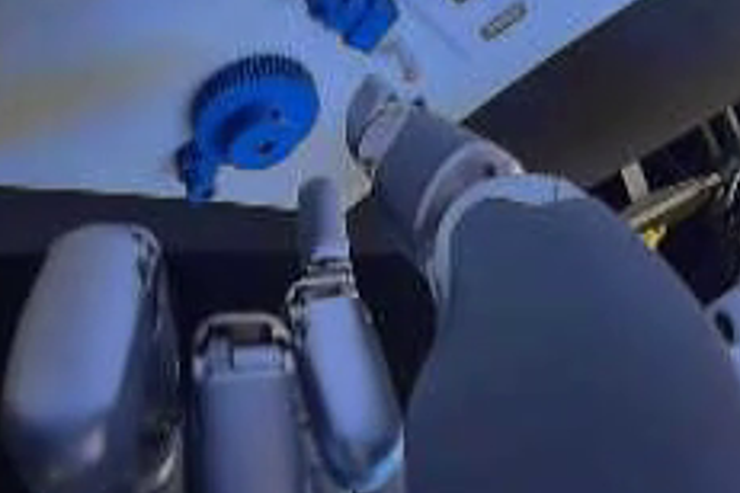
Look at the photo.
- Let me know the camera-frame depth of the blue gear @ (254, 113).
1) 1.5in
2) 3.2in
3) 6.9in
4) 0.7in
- 3) 6.9in
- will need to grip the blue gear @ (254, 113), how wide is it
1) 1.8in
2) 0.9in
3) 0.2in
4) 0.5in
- 1) 1.8in
